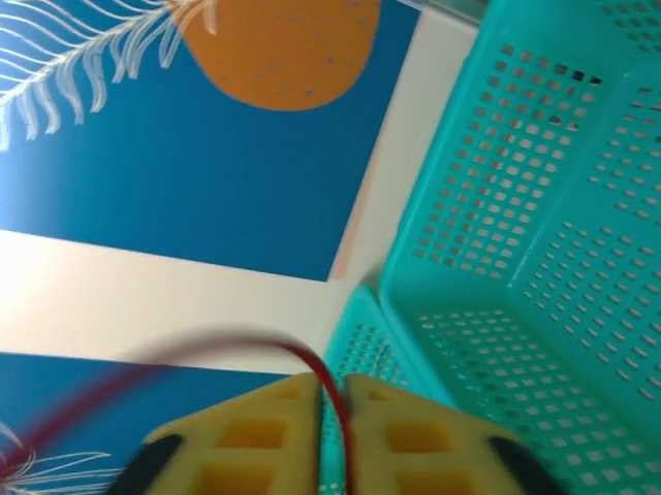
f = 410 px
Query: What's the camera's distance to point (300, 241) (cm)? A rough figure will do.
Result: 38 cm
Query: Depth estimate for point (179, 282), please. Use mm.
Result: 370 mm
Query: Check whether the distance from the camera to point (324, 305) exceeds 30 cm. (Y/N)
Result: Y
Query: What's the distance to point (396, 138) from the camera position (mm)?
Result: 355 mm
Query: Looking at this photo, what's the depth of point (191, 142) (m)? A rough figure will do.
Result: 0.32 m
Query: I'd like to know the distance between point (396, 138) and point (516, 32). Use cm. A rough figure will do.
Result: 12 cm
